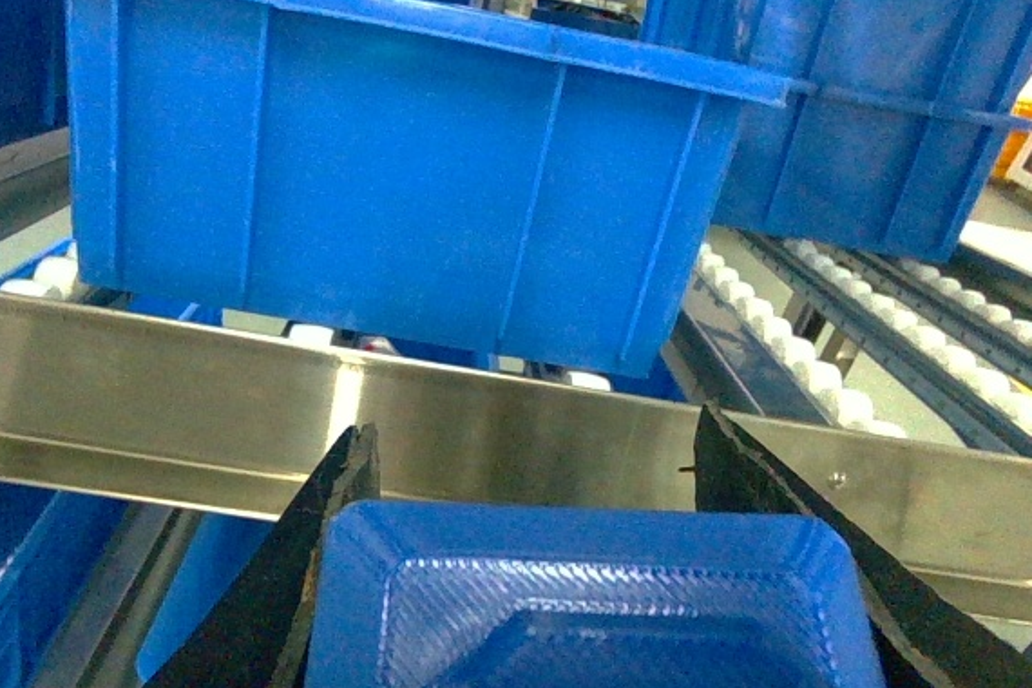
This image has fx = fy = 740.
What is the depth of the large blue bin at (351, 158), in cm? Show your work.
Physical size: about 30.1 cm
Edge pixels: (74, 106), (705, 225)
Size in the image = sqrt((705 - 74)^2 + (225 - 106)^2) = 642 px
Distance from the camera = focal length * physical size / size in the image = 740 * 30.1 / 642 = 34.7 cm
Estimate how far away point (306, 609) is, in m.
0.065
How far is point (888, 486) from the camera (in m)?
0.350
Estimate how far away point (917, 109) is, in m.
0.749
